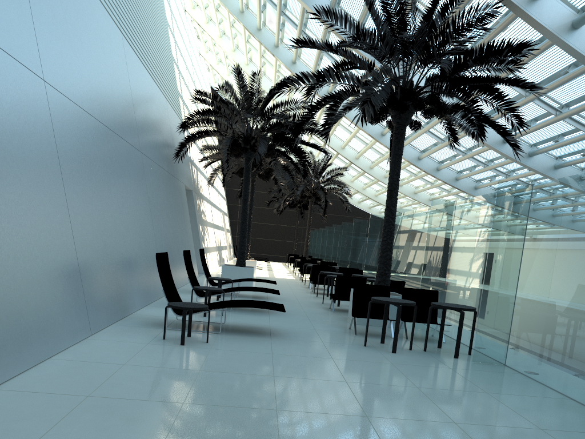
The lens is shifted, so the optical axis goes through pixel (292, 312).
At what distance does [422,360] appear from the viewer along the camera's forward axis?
7206 millimetres

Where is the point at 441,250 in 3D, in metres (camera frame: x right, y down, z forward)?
(3.00, -1.25, 10.00)

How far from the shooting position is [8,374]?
4553mm

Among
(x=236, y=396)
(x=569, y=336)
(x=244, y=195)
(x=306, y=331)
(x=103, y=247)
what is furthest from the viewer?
(x=244, y=195)

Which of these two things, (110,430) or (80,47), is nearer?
(110,430)

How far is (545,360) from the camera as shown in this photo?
6.40m

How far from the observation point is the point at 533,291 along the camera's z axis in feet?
22.4

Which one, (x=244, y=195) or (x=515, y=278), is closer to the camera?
(x=515, y=278)

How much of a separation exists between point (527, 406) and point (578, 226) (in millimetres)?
2330

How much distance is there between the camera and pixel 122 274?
8.54 metres

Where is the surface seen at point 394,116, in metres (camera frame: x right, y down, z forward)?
(2.07, -3.97, 10.10)

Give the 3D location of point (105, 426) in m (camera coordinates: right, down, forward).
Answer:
(-1.39, 0.85, 3.71)

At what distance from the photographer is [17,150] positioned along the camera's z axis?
530cm

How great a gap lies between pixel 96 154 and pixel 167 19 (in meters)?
13.7

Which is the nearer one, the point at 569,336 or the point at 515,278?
the point at 569,336

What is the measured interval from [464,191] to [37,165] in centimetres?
1979

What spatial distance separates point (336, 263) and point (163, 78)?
33.8ft

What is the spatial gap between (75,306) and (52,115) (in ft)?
8.09

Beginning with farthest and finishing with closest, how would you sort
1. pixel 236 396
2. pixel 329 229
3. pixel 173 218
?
pixel 329 229 → pixel 173 218 → pixel 236 396

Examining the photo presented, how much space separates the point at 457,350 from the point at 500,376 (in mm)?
1025

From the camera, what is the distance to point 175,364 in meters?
5.64

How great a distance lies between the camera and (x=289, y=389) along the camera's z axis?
5111mm

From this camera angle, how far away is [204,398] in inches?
180
